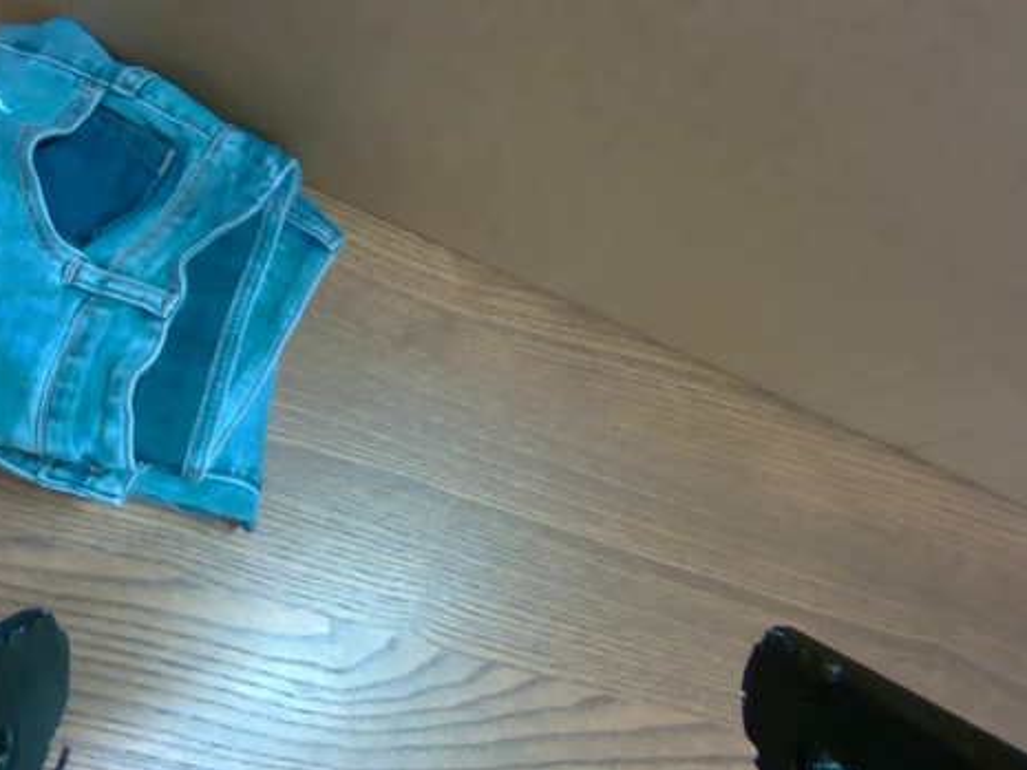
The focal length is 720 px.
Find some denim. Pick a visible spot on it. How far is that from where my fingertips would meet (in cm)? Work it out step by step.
Where the fingertips would meet: at (404, 653), depth ~ 9.5 cm
Denim: at (91, 250), depth ~ 32.6 cm
Forward = object depth - fingertip depth = 32.6 - 9.5 = 23.1 cm
Right of the fingertips ~ -14.5 cm
Down from the fingertips ~ -10.2 cm
Total distance = sqrt(forward**2 + right**2 + down**2) = sqrt(23.1**2 + (-14.5)**2 + (-10.2)**2) = 29.1 cm
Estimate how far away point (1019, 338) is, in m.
0.426
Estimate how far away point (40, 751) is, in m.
0.091
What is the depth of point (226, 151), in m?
0.353
